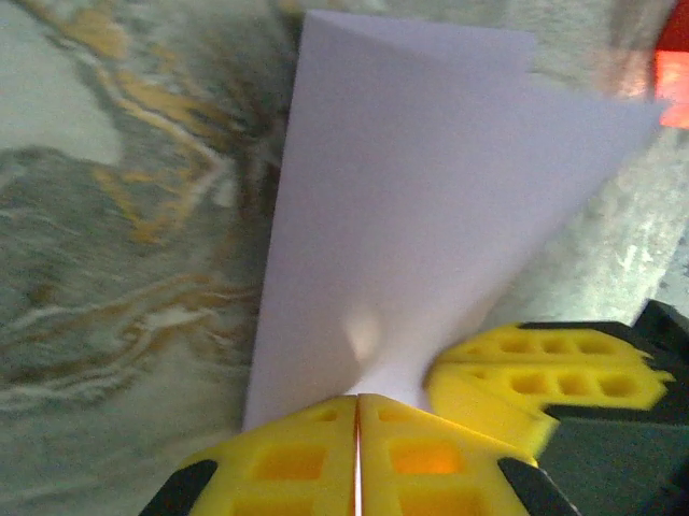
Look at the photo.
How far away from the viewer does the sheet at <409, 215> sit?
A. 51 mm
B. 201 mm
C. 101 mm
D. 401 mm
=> C
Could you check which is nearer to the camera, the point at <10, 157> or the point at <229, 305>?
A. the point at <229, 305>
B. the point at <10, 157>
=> B
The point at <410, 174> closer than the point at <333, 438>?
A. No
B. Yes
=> A
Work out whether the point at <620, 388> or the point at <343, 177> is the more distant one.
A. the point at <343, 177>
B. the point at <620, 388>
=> B
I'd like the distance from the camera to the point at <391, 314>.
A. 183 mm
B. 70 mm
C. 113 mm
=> C
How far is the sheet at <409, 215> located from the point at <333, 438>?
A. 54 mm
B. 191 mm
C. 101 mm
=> A
